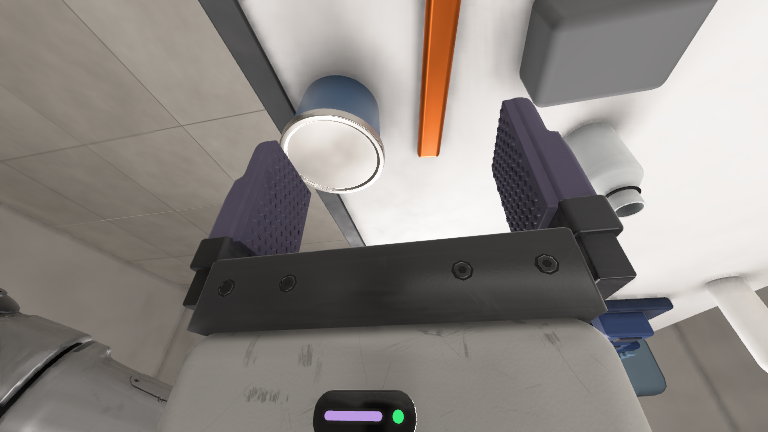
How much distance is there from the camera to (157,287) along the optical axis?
111.13 inches

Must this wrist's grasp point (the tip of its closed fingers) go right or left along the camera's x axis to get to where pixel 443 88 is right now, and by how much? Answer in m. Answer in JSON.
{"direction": "right", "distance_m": 0.056}

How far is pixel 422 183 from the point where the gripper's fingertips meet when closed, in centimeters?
28.3

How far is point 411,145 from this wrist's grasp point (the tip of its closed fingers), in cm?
23.0

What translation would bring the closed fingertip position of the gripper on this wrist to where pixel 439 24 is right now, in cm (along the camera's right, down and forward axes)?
(4.3, -12.8, 9.5)

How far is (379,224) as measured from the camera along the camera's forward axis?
496 millimetres

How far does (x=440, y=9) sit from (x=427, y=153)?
14.8 centimetres

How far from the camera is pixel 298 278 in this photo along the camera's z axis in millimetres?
70

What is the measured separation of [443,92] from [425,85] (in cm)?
2.0

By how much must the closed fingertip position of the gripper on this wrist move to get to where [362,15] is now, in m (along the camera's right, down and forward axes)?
(-0.021, -0.143, 0.106)

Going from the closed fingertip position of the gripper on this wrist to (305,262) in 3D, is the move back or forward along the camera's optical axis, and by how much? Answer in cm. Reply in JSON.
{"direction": "back", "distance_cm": 5.6}

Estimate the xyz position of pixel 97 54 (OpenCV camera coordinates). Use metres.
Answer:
(-1.123, -0.633, 1.071)

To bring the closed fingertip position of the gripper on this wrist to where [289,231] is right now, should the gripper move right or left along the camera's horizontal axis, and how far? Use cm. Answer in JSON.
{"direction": "left", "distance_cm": 4.5}

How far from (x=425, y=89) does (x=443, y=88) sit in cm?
1.7

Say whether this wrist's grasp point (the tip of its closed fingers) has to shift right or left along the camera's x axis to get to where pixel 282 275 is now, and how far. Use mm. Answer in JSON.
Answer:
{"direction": "left", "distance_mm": 29}

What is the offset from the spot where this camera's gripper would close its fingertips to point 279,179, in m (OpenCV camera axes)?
(-0.048, 0.013, -0.008)

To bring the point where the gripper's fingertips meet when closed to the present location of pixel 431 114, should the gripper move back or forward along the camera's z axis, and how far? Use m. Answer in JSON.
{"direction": "forward", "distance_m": 0.163}

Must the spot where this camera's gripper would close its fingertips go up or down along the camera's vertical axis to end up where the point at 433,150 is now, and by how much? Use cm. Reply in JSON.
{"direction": "up", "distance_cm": 5.1}

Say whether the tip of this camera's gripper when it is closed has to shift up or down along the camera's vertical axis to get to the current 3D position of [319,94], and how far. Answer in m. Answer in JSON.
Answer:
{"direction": "up", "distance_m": 0.084}

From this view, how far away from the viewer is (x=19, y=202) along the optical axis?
1855 millimetres
